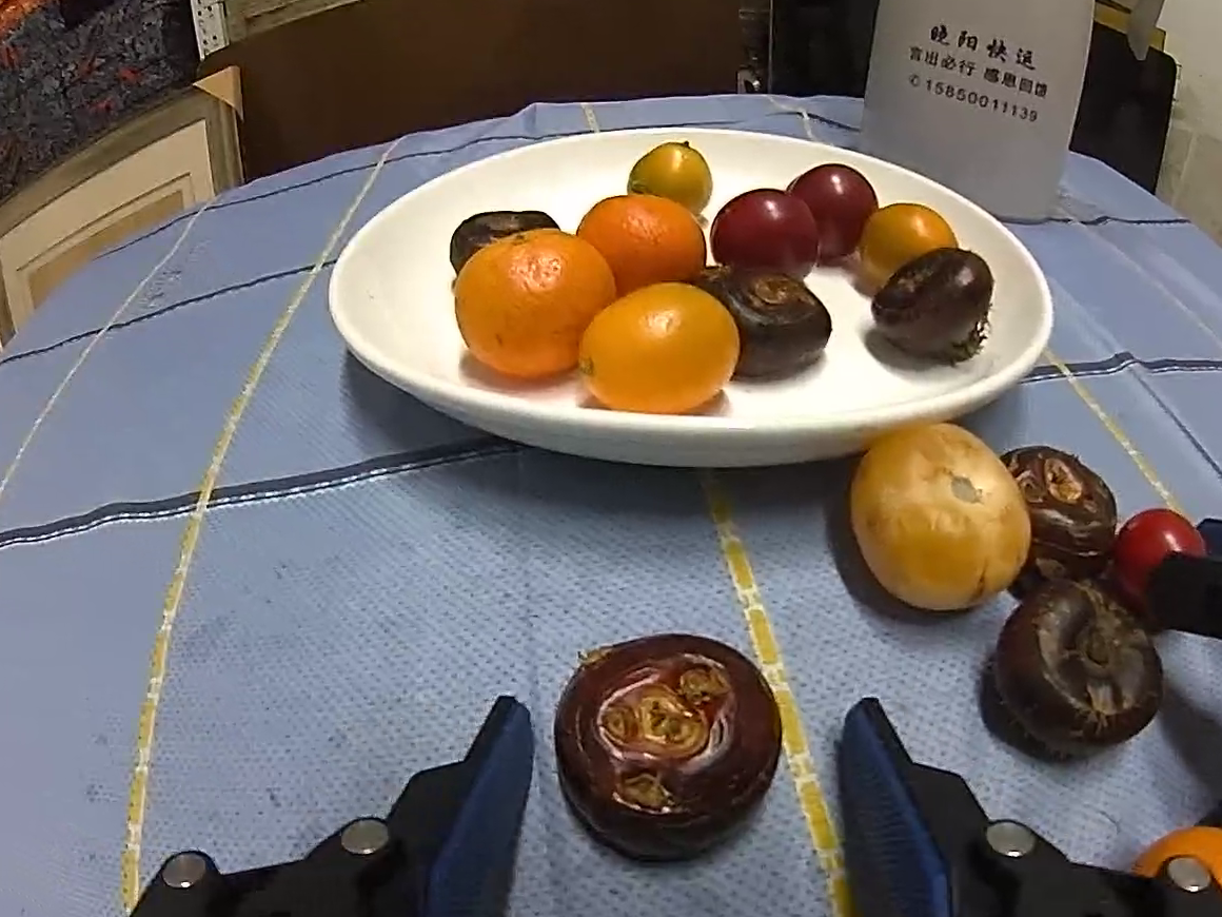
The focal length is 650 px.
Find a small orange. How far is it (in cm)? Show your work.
Location: (663, 350)
Endpoints: (581, 341), (739, 353)
Apparent size = sqrt((739 - 581)**2 + (353 - 341)**2) = 158 px
Actual size ~ 4.0 cm
Depth = focal length * actual size / apparent size = 650 * 4.0 / 158 = 16.5 cm
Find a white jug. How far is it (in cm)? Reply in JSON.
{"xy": [956, 121], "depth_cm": 28.8}
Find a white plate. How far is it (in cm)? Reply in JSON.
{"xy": [393, 307], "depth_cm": 20.0}
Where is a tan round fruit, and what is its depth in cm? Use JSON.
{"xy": [938, 511], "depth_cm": 12.7}
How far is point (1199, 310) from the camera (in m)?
0.276
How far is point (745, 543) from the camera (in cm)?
15.9
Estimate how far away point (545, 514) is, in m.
0.163
